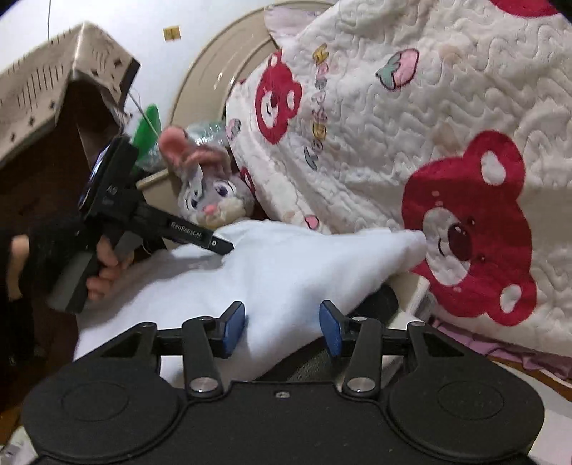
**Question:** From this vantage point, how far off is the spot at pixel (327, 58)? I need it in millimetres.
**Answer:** 379

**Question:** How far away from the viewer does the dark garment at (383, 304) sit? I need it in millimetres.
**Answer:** 192

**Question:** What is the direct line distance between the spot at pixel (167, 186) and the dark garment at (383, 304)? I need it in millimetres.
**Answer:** 693

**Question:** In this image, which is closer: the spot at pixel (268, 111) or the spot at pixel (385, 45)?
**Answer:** spot at pixel (385, 45)

